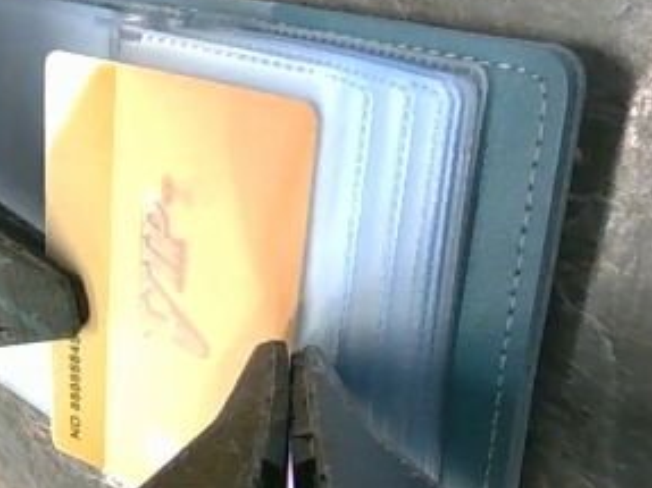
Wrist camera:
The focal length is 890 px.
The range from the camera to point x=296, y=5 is 14.7cm.
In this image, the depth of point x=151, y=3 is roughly 16.7cm.
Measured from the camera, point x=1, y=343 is 17.3cm away.
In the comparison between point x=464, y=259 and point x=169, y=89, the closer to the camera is point x=464, y=259.
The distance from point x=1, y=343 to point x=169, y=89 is 6.3cm.
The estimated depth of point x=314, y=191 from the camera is 14.1cm.
